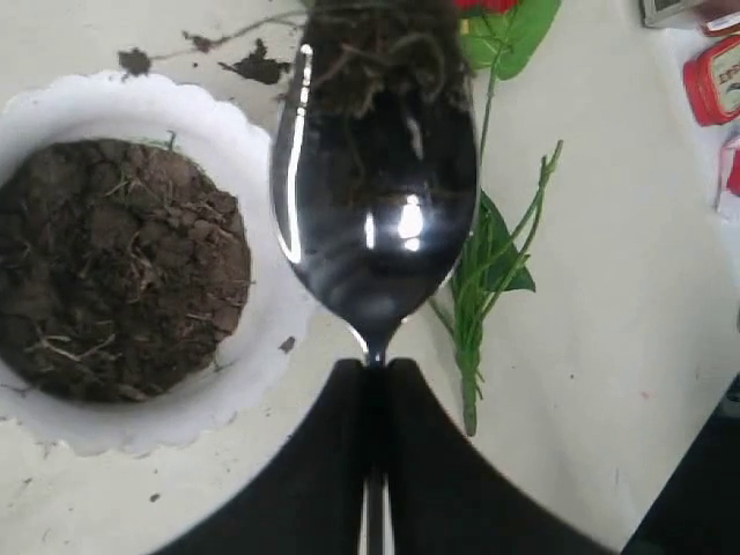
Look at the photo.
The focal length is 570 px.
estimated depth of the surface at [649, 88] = 55 centimetres
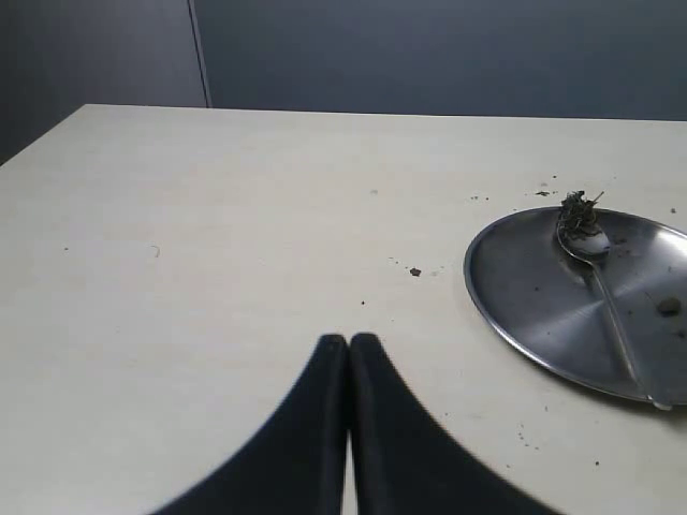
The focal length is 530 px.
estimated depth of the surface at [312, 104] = 99 centimetres
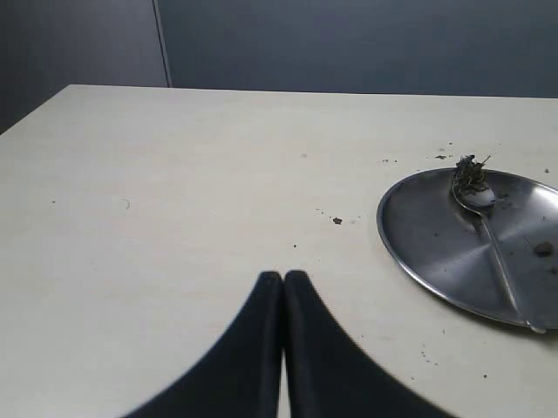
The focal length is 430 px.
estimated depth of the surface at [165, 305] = 33 centimetres
